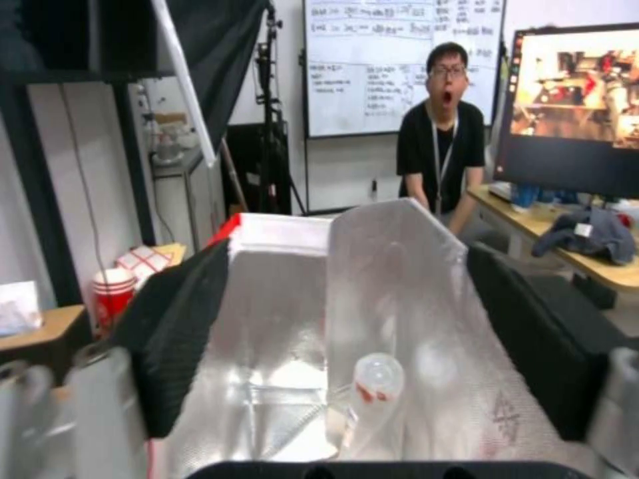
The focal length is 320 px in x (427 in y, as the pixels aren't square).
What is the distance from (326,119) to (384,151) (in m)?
0.61

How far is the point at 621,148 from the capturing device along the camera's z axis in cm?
97.3

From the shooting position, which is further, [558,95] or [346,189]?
[346,189]

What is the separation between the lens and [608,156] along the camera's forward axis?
992 mm

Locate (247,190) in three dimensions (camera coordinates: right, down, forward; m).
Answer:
(-0.594, -0.303, 2.641)

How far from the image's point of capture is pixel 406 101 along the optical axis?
7.835 feet

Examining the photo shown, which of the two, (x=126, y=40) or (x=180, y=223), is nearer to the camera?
(x=126, y=40)

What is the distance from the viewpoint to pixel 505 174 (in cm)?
115.2

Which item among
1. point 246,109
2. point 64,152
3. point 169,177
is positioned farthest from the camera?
point 246,109

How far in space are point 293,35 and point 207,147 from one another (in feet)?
4.79

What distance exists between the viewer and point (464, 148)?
1651mm

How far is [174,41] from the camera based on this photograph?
977 millimetres

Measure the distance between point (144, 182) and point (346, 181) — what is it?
1.73 meters

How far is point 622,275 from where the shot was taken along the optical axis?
843 millimetres

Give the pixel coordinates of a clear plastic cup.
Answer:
(369, 398)

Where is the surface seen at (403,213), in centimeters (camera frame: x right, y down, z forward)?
(9.5, -2.3, 36.4)

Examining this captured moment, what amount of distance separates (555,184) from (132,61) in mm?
1382

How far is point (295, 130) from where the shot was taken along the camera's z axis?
8.043 ft
